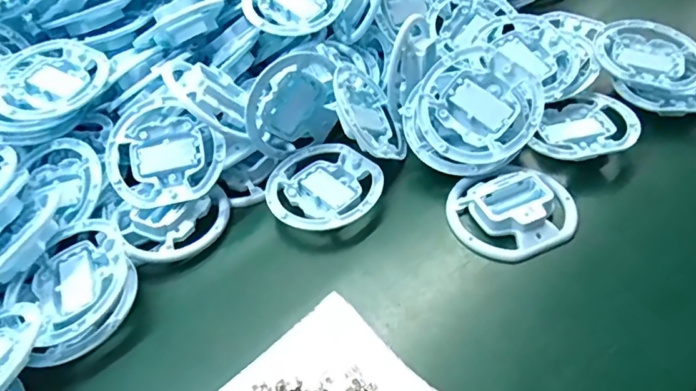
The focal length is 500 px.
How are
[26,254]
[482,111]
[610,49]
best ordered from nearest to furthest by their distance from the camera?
[26,254], [482,111], [610,49]

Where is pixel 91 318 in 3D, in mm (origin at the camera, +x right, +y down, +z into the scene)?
(-191, 92, 373)

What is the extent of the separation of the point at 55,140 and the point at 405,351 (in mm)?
376

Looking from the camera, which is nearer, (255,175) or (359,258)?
(359,258)

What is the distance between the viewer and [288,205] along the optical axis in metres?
0.456

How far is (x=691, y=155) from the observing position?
46.8 centimetres

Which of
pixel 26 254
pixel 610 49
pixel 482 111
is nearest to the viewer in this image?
pixel 26 254

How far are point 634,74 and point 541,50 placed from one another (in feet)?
0.297

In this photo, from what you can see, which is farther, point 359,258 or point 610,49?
point 610,49

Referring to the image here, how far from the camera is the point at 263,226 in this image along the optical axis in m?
0.465

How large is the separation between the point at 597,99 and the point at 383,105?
0.213 meters

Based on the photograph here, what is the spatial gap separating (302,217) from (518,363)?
209 mm

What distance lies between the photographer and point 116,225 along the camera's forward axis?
453mm

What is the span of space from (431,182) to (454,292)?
0.418 ft

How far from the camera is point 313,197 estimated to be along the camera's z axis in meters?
0.466

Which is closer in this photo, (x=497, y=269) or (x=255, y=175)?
(x=497, y=269)

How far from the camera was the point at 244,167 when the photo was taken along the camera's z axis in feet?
1.607

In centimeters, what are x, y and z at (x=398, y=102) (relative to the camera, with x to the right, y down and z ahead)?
(5.0, -9.1, 49.4)

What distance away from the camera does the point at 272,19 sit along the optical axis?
0.531 meters

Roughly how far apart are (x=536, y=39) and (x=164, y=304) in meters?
0.445

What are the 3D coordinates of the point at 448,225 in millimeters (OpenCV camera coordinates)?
(87, 26, 436)

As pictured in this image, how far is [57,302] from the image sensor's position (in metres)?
0.399

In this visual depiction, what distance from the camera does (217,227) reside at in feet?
1.492
